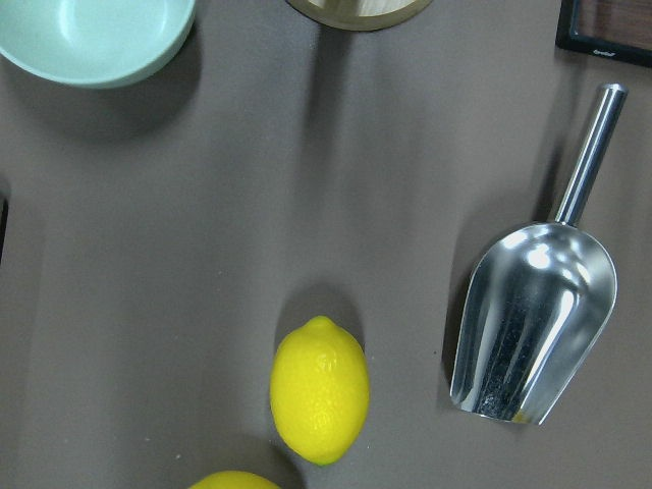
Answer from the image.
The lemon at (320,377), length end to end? 3.6 in
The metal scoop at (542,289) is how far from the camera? 12.6 in
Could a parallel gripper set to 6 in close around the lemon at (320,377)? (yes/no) yes
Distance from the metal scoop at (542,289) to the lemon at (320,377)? 6.4 in
